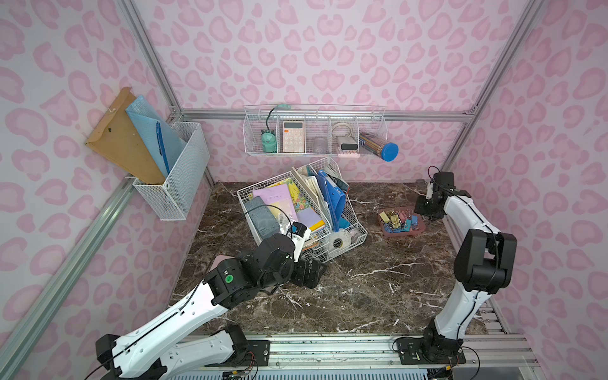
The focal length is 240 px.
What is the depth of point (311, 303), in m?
0.850
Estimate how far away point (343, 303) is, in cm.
84.8
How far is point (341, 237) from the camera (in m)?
0.942
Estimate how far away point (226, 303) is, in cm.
43.1
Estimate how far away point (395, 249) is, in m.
0.988
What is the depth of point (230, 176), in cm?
124.2
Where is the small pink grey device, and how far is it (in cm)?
(347, 146), 90.8 cm
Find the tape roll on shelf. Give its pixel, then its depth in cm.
(338, 124), 97.2 cm
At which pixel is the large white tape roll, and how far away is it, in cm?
(345, 237), 94.9 cm
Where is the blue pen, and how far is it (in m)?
(162, 150), 0.689 m
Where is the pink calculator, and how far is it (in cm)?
(293, 131), 96.3 cm
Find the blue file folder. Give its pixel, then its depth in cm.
(334, 197), 89.5 cm
